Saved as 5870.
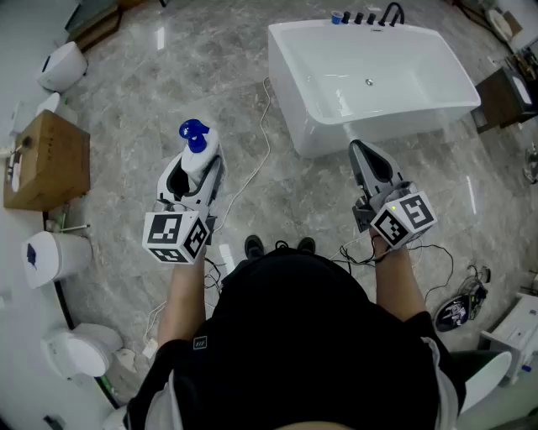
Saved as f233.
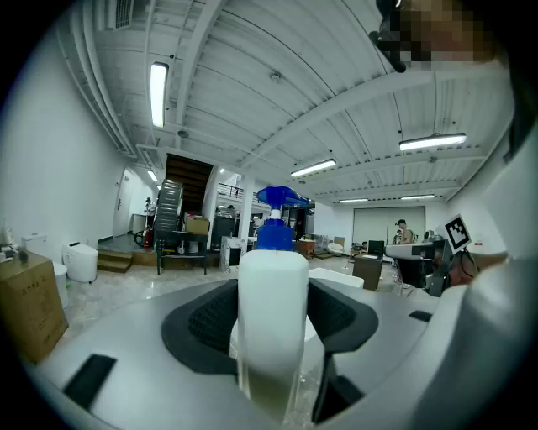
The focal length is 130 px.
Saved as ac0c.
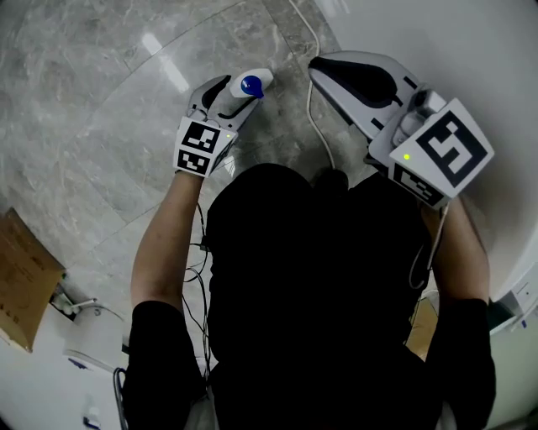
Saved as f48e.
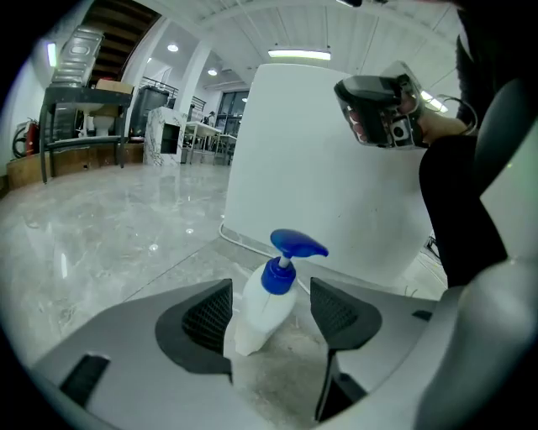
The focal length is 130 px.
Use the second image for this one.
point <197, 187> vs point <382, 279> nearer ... Point <382, 279>
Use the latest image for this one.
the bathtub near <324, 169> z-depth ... 1.0 ft
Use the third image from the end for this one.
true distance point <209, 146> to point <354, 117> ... 10.3 ft
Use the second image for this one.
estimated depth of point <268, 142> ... 7.8 ft
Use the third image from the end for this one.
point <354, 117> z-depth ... 4.9 ft
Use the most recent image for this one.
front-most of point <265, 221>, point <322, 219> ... Point <322, 219>
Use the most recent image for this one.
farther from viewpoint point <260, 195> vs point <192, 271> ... Point <260, 195>
